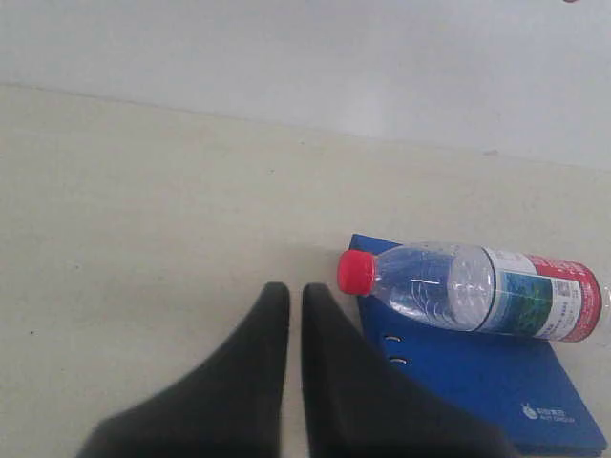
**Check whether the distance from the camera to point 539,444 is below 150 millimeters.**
no

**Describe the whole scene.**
A clear plastic bottle with a red cap and a red, white and dark label lies on its side on top of a blue notebook-like item. They rest on the right side of a pale, mostly empty surface, with a plain light background behind it. A dark, blurry shape, likely part of the gripper, is at the bottom of the view.

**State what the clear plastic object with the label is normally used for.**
Holding a drink

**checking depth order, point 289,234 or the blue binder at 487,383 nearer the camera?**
the blue binder at 487,383

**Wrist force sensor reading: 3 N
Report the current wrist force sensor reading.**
The wrist force sensor reads 3 N.

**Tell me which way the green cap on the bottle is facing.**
The cap is red, facing left.

